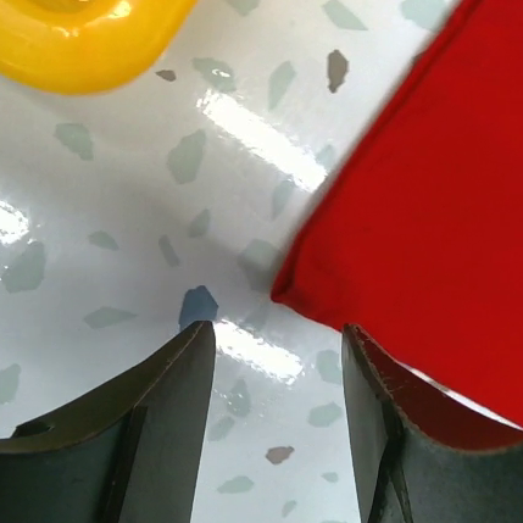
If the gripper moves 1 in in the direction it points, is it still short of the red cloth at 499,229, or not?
yes

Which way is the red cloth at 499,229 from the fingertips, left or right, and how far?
Estimate: 3.4 in to the right.

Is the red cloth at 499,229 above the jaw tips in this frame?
Yes.

